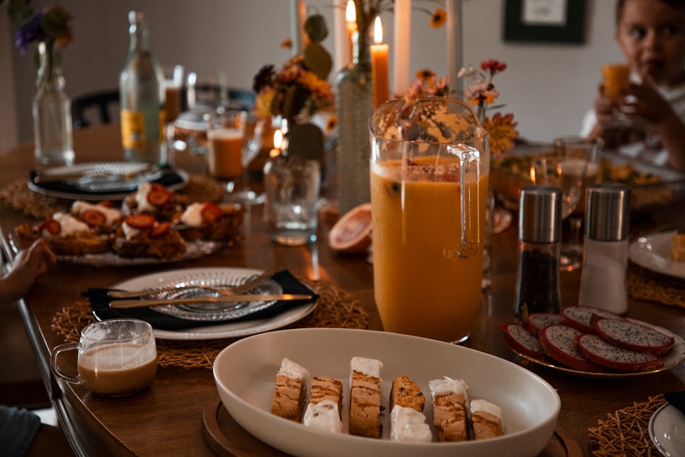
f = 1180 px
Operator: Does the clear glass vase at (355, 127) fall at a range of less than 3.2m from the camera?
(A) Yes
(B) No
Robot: (A) Yes
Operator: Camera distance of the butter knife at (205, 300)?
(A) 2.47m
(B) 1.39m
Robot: (B) 1.39m
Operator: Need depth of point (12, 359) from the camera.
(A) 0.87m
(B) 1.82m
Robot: (B) 1.82m
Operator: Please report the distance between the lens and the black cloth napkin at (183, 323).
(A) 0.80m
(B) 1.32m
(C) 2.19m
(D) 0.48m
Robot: (B) 1.32m
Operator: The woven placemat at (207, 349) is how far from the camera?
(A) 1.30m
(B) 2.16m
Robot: (A) 1.30m
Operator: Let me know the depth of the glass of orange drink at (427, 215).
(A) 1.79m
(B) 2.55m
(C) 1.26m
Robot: (C) 1.26m
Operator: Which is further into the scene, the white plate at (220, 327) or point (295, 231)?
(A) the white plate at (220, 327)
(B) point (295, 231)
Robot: (B) point (295, 231)
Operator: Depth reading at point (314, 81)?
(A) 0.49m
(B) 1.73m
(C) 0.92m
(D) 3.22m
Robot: (B) 1.73m
